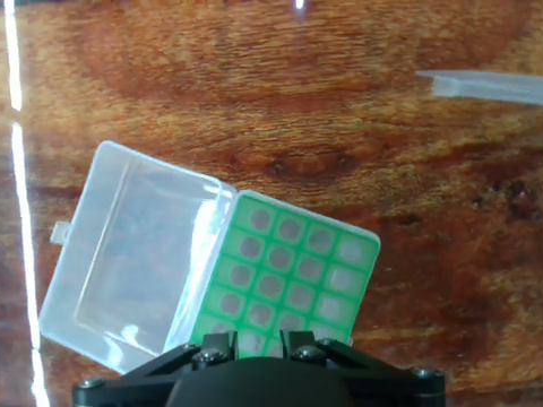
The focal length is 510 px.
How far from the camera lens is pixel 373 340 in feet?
1.362

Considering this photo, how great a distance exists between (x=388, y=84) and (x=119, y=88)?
21.8 cm

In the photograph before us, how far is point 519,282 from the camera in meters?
0.410

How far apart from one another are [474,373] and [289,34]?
0.310 meters

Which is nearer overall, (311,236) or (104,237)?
(311,236)

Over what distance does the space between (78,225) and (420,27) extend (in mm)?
318

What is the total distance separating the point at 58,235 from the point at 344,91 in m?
0.261

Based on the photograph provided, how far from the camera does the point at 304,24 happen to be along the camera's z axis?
1.346 feet

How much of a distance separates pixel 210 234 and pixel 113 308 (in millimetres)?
101

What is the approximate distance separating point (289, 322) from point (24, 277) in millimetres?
255

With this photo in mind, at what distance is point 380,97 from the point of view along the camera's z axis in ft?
1.344

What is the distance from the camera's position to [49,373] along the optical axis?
42.4cm

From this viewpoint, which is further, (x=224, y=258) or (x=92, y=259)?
(x=92, y=259)

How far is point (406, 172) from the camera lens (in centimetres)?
41.0

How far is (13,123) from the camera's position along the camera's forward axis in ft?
1.376

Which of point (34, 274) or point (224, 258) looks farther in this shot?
point (34, 274)

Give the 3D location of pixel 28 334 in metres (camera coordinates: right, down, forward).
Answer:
(-0.200, 0.108, 0.423)

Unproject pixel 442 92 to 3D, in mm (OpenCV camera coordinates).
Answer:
(136, -89, 408)

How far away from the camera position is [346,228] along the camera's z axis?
0.918 feet

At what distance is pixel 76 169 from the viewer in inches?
16.48

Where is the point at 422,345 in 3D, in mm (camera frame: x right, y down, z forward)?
(121, 114, 414)
